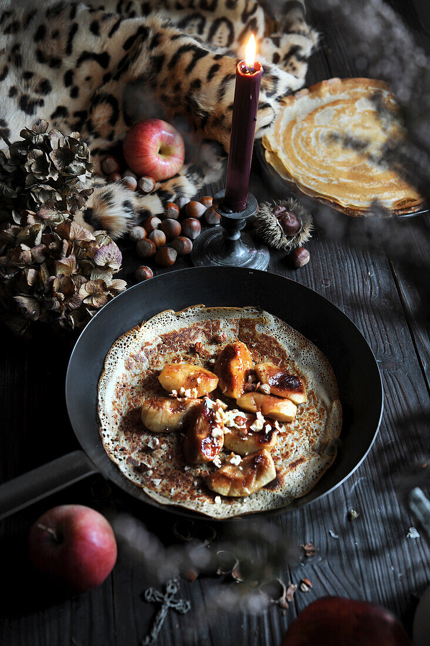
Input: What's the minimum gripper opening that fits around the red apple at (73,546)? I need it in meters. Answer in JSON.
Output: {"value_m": 0.070}
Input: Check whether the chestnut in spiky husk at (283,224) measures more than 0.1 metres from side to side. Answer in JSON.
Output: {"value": false}
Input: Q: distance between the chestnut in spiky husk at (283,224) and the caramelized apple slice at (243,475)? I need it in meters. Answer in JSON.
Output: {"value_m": 0.322}
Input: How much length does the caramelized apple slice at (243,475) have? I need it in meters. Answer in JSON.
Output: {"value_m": 0.058}
